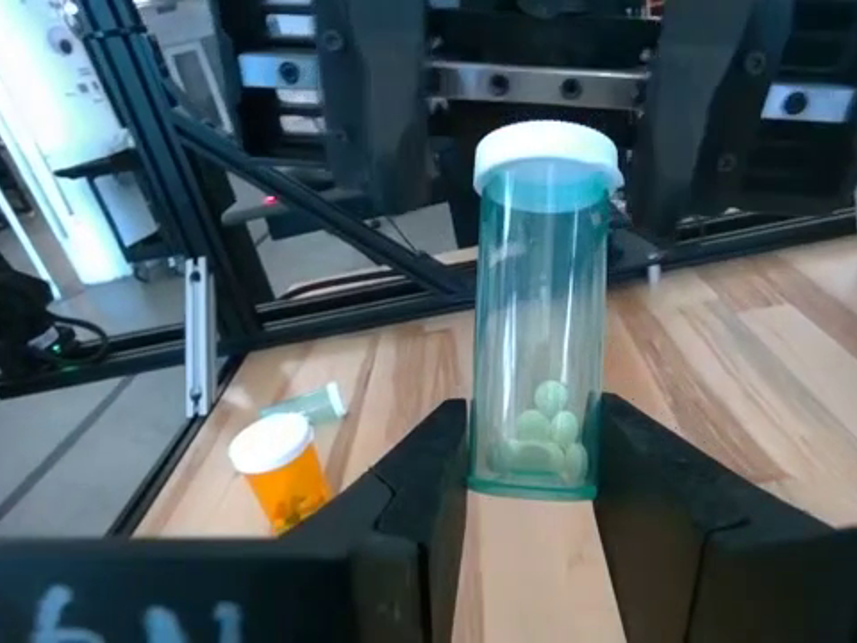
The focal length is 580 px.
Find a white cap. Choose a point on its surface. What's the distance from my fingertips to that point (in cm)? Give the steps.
Where the fingertips would meet: pixel (525, 423), depth ≈ 10.9 cm
White cap: pixel (275, 438), depth ≈ 32.6 cm
Forward = object depth − fingertip depth = 32.6 − 10.9 = 21.7 cm
Right of the fingertips ≈ -12.0 cm
Down from the fingertips ≈ 4.6 cm
Total distance = √(forward² + right² + down²) = √(21.7² + (-12.0)² + 4.6²) = 25.2 cm
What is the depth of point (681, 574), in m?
0.068
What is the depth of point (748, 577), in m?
0.054
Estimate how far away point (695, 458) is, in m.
0.078
